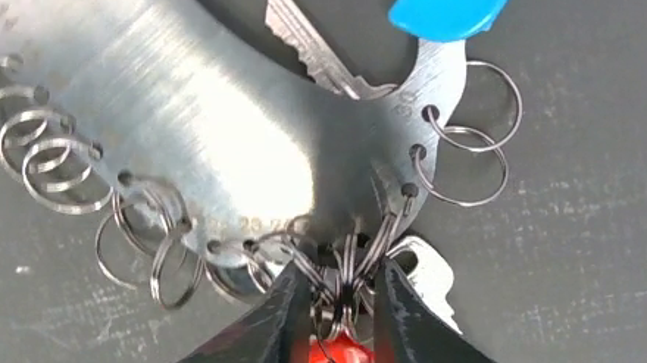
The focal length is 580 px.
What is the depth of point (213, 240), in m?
0.15
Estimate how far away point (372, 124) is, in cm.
14.6
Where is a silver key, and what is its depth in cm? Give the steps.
Pixel: (286, 18)
Edges: (266, 7), (371, 97)
Span in the image = √((371 − 266)² + (97 − 7)²) = 138 px
Actual span ≈ 3.3 cm
Distance = focal length × actual span / span in the image = 580 × 3.3 / 138 = 13.9 cm
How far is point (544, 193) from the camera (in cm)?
15.0
